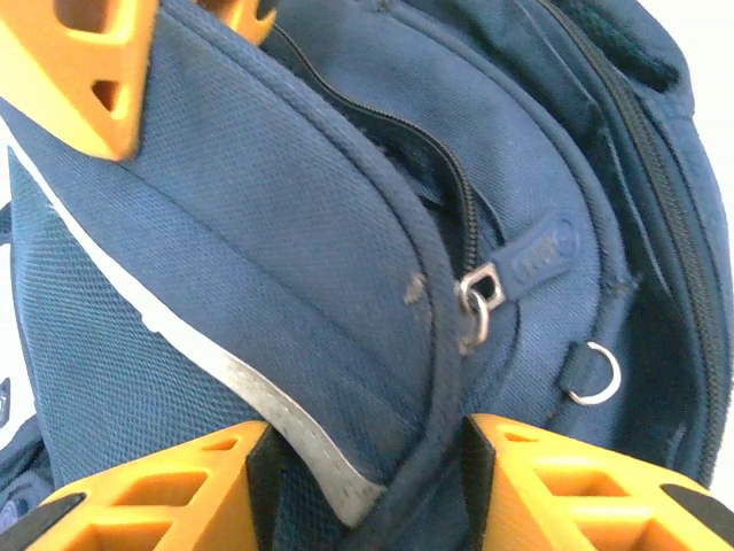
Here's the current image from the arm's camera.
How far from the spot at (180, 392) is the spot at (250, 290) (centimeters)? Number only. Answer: 3.3
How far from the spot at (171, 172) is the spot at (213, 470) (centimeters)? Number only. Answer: 5.4
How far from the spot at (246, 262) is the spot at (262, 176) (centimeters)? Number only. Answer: 1.7
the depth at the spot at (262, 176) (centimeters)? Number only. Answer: 8.0
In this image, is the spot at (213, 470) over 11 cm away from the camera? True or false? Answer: False
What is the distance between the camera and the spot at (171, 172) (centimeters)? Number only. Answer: 8.4
